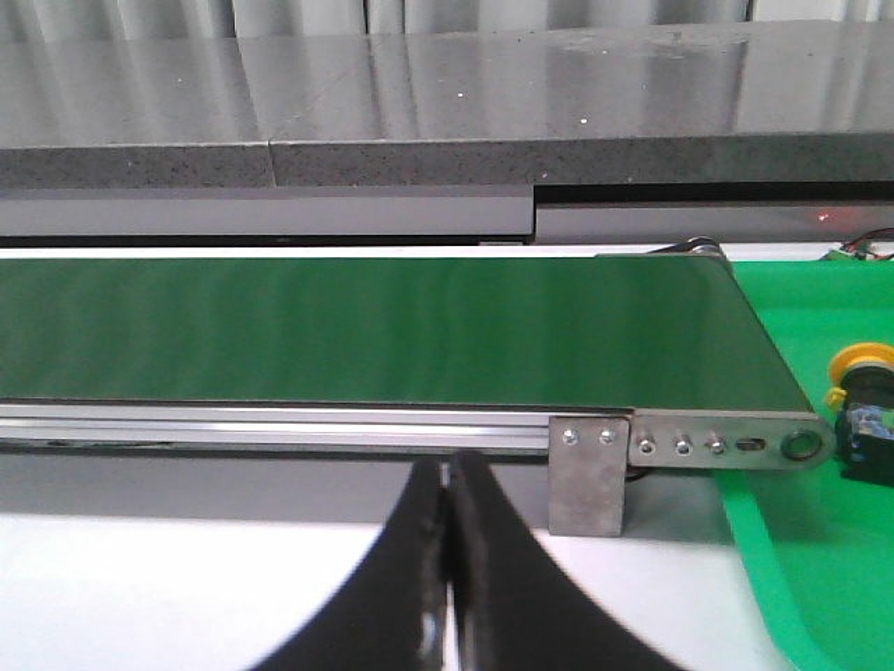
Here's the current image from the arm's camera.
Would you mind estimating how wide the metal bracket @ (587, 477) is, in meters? Close to 0.033 meters.
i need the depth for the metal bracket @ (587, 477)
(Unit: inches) 12.0 inches, roughly.
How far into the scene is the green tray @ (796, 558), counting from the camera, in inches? 12.0 inches or so.
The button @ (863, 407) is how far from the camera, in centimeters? Maybe 34.5 centimeters.
